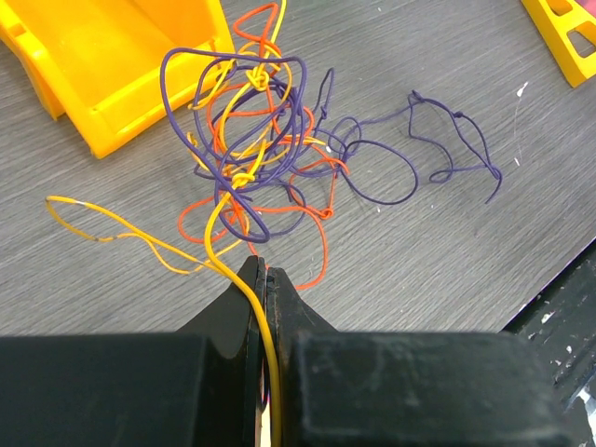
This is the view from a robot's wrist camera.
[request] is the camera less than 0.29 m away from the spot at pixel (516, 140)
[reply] No
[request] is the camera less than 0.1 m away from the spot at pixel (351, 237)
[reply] No
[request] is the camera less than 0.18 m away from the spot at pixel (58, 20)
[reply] No
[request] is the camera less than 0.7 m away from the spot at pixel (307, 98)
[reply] Yes
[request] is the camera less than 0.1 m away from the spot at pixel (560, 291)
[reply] No
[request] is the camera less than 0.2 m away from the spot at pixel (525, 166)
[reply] No
